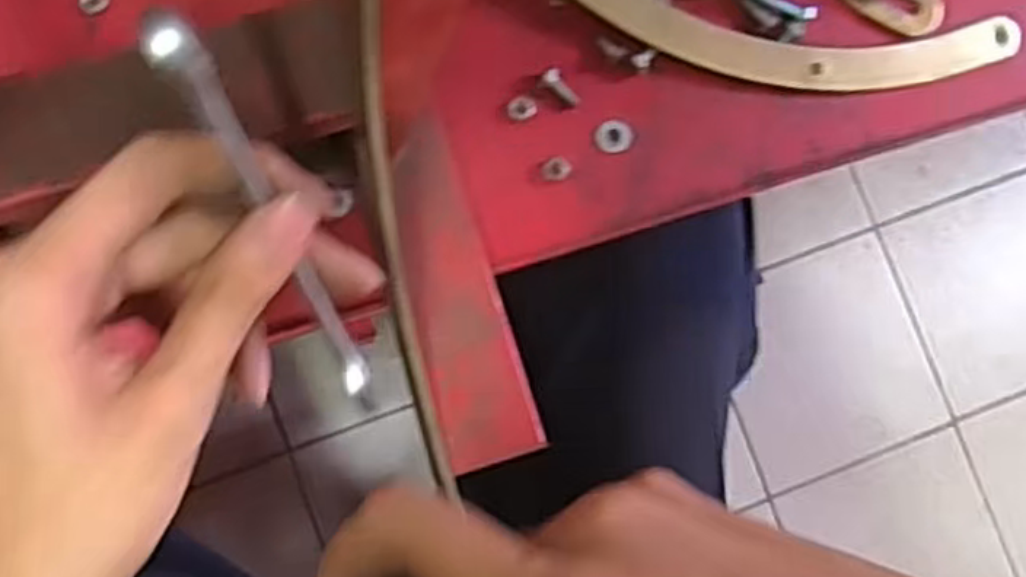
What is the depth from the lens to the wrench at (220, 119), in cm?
24.9
